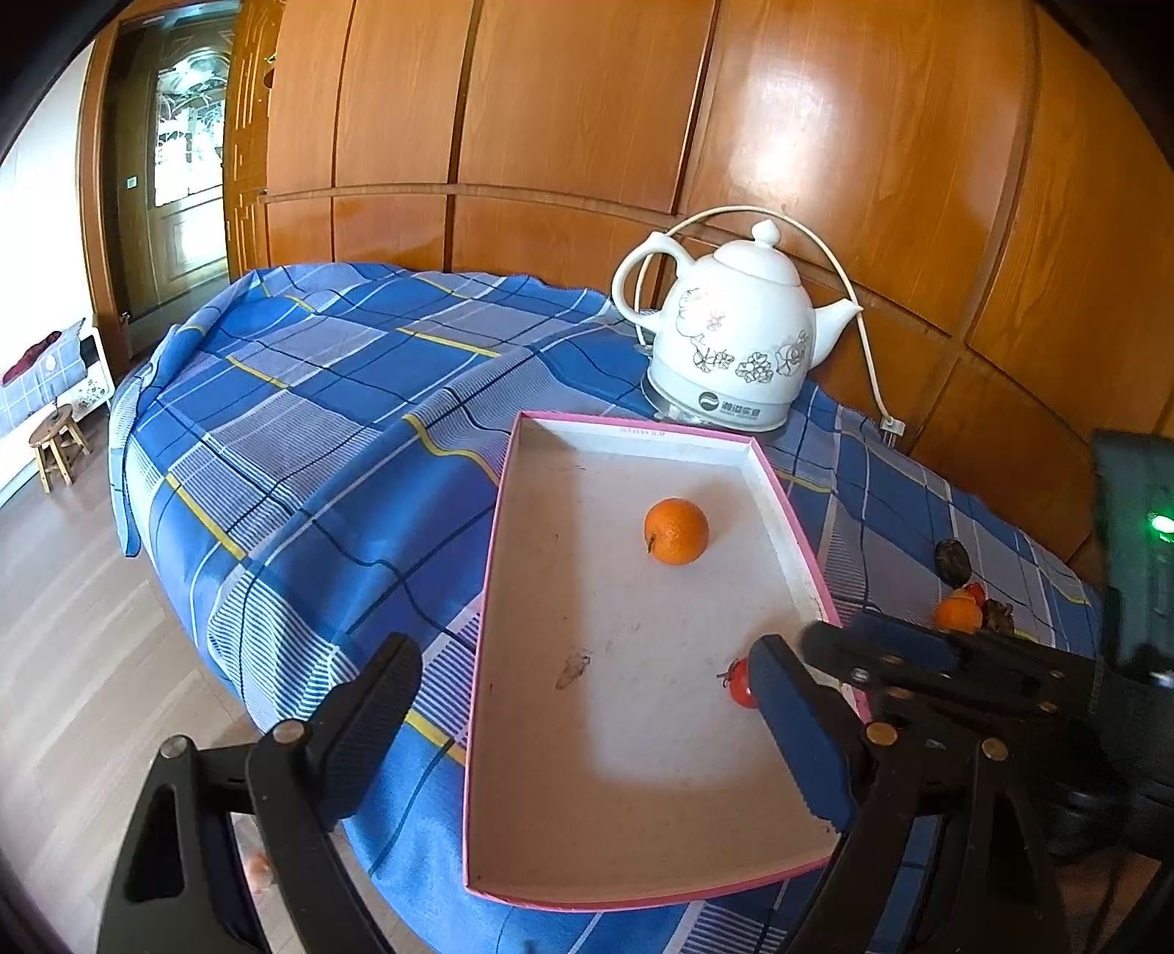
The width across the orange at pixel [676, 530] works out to 4 cm.
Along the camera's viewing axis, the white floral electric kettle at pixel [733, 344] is 34 cm out.
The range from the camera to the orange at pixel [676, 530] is 25 cm.
